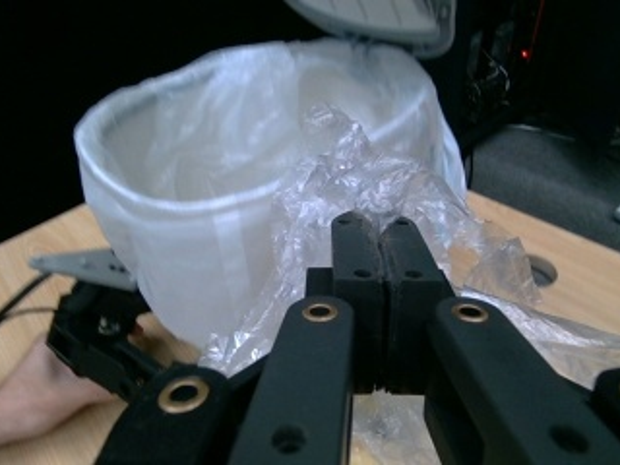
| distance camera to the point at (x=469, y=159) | 173.3 cm |
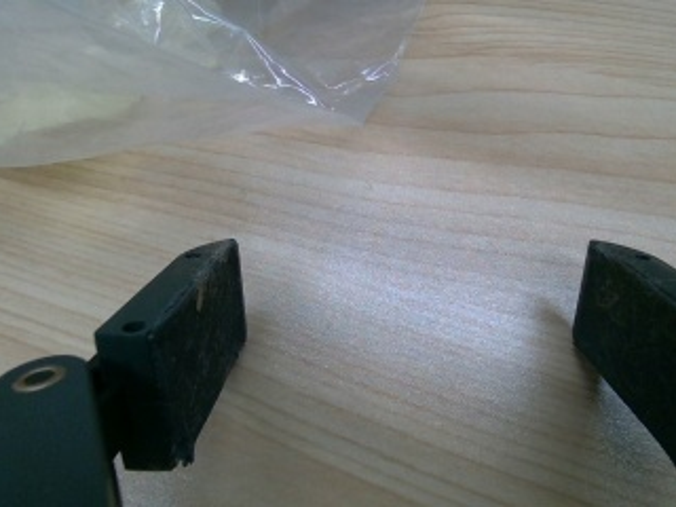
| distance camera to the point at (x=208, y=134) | 13.6 cm |
